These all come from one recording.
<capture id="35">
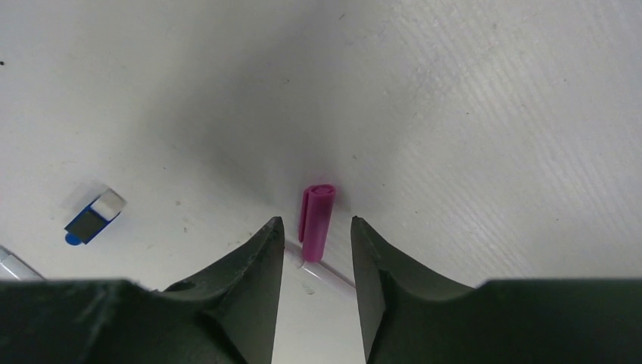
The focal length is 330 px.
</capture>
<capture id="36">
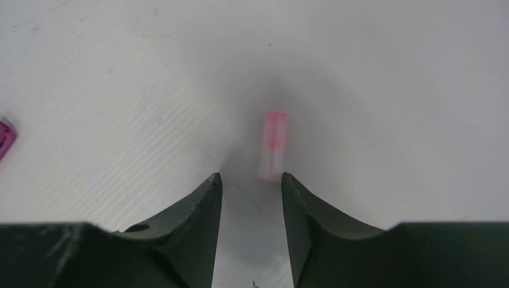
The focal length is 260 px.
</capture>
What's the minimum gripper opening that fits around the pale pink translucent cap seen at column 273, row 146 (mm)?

Looks like 12 mm.

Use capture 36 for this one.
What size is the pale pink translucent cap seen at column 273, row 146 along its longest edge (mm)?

It measures roughly 41 mm.

